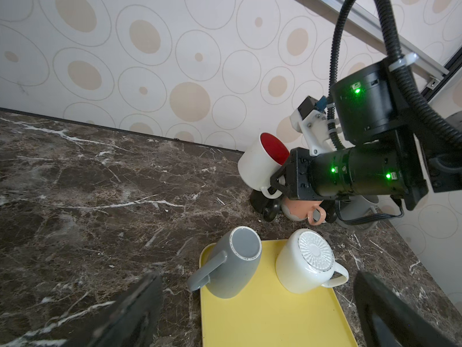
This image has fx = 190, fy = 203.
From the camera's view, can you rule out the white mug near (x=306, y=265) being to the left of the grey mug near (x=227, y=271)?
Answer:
yes
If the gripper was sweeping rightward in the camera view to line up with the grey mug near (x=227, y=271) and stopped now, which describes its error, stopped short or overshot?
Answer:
overshot
